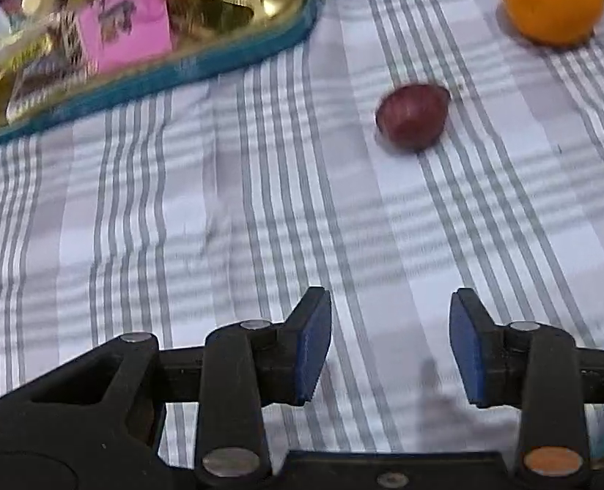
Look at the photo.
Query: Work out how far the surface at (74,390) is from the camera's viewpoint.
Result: 8.8 cm
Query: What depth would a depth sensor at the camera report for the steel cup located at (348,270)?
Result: no steel cup in this image
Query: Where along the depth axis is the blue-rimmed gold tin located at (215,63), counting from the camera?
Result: 34.2 cm
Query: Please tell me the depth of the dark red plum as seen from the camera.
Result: 27.5 cm
